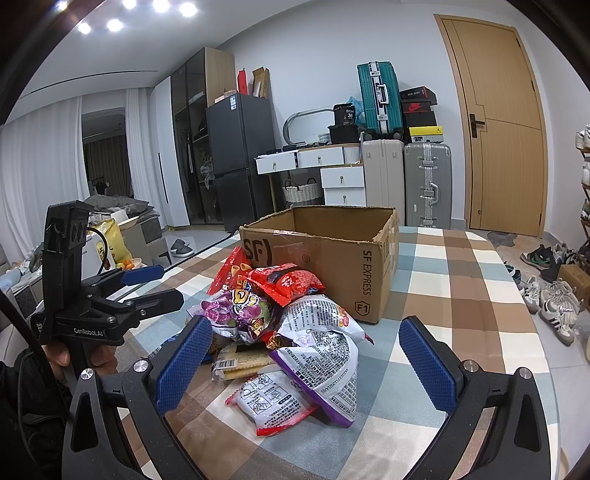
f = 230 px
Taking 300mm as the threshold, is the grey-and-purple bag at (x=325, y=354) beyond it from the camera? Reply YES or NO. NO
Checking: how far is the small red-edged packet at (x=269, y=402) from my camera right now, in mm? Approximately 142mm
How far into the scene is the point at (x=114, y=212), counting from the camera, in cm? Approximately 114.4cm
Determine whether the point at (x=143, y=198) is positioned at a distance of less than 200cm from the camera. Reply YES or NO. NO
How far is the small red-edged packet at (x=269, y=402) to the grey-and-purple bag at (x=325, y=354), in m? Approximately 0.062m
